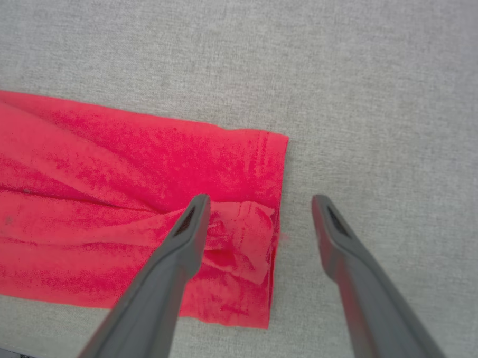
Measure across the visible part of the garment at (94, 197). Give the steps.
True span ≈ 12.7 cm
Opposite edges: (77, 304), (109, 108)
Apparent span = √((109 - 77)² + (304 - 108)²) = 199 px
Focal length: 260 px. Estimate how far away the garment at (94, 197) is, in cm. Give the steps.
Distance = focal length · true span / apparent span = 260 · 12.7 / 199 = 16.6 cm
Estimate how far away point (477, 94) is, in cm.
17.0
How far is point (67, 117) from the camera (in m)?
0.163
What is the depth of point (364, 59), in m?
0.172
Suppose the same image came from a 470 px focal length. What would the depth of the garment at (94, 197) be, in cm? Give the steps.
Distance = focal length · true span / apparent span = 470 · 12.7 / 199 = 30.0 cm
